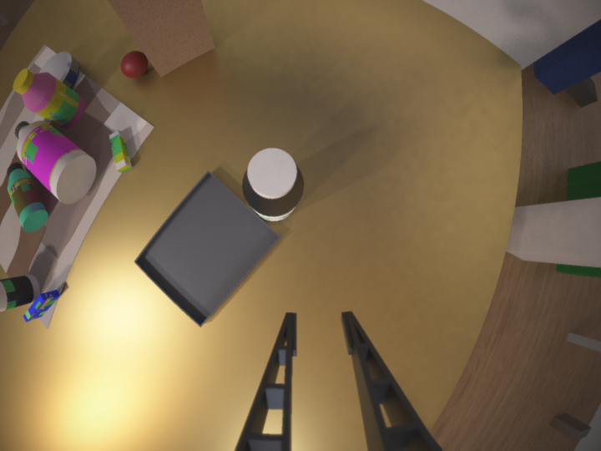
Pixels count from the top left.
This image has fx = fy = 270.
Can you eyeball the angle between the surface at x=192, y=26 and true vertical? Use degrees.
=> Roughly 0°
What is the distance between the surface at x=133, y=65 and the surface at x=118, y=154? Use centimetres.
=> Roughly 12.2 cm
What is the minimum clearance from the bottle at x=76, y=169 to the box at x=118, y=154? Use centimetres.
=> Roughly 2.8 cm
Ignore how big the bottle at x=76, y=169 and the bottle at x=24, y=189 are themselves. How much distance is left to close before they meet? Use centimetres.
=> Roughly 1.5 cm
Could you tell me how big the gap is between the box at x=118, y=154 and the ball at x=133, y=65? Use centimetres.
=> Roughly 7.8 cm
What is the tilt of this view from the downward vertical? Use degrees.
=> Roughly 5°
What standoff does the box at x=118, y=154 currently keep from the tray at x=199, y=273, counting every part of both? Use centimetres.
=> Roughly 8.8 cm
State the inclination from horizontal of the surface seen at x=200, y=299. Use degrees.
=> Roughly 0°
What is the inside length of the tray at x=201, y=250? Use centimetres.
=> Roughly 13.8 cm
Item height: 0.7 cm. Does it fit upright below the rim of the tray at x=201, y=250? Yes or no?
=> Yes
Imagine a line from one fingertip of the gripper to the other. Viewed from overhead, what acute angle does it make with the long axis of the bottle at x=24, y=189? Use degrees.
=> Roughly 48°
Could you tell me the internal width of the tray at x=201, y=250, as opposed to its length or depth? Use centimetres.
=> Roughly 10.8 cm
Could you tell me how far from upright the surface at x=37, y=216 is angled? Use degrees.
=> Roughly 0°
